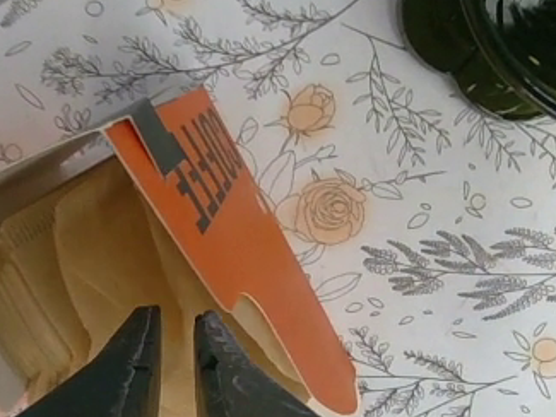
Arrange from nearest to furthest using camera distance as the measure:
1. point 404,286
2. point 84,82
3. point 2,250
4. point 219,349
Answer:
point 219,349 → point 2,250 → point 84,82 → point 404,286

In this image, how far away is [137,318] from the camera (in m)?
0.130

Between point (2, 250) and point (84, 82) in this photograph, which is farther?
point (84, 82)

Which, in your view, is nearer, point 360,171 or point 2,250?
point 2,250

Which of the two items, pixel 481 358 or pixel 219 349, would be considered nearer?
pixel 219 349

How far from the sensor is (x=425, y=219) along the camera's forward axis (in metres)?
0.269

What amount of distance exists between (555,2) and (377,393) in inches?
6.36

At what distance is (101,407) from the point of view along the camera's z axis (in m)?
0.084

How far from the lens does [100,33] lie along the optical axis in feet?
0.815

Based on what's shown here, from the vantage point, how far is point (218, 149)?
0.223 meters

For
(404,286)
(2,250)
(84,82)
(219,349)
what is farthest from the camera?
(404,286)

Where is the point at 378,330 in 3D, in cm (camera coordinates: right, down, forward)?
(4.0, 4.9, 27.5)

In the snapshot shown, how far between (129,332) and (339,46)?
0.167m

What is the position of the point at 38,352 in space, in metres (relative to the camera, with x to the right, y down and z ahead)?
(-0.060, 0.037, 0.161)

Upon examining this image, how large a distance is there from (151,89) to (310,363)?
119mm

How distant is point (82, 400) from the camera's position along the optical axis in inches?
3.37

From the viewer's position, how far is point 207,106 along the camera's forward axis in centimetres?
23.7

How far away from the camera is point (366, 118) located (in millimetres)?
262

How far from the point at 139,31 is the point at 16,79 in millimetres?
51

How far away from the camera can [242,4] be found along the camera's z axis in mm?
252

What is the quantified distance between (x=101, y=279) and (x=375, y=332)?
0.143 m

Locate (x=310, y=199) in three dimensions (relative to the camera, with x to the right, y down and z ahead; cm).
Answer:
(1.2, -0.4, 26.4)

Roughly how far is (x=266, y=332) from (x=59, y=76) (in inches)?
5.28
